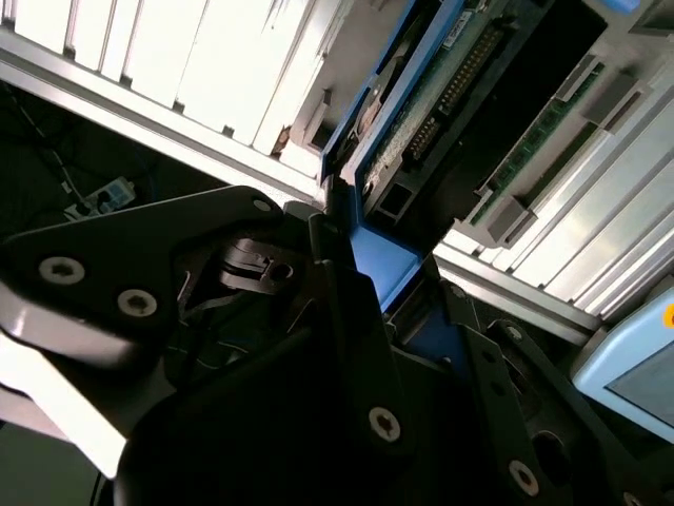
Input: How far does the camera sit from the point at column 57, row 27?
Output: 0.284 m
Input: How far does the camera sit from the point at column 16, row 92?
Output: 1.104 m
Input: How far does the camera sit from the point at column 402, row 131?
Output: 0.132 m
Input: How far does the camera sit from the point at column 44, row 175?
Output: 1.219 m
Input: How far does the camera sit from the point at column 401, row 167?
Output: 0.121 m
